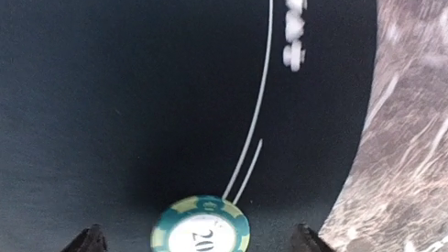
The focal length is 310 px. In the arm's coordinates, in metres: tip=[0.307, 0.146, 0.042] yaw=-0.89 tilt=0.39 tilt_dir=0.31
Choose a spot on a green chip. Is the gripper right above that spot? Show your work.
Green chip: at (202, 237)
Where the gripper would land: (189, 216)
Gap right in the picture ≈ 0.005 m
Gap up in the picture ≈ -0.010 m
Picture right, in the arm's axes = (cos(yaw), sin(yaw)) = (cos(-0.89), sin(-0.89)) = (0.629, -0.777)
Picture up, in the arm's axes = (-sin(yaw), cos(yaw)) = (0.777, 0.629)
Move = gap right · picture right + gap up · picture up = 0.005 · (0.629, -0.777) + (-0.010) · (0.777, 0.629) = (-0.005, -0.010) m
Goal = tip + move = (0.307, 0.146) + (-0.005, -0.010) = (0.302, 0.136) m
Length of the move = √((-0.005)² + (-0.010)²) = 0.011 m
Lined up (within 0.02 m)? 0.011 < 0.02, so yes
